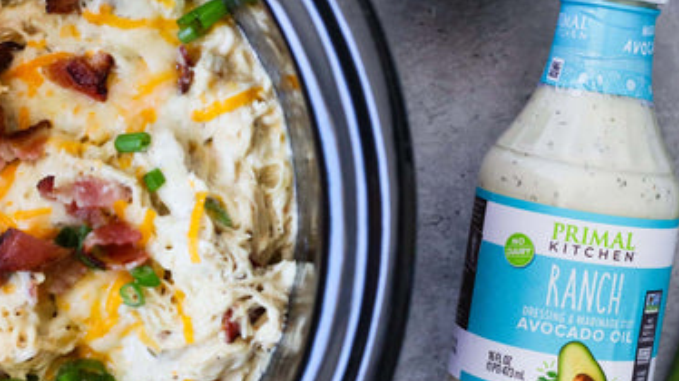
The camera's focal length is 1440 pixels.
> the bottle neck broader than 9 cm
Nope.
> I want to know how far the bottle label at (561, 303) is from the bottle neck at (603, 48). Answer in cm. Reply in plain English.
approx 10 cm
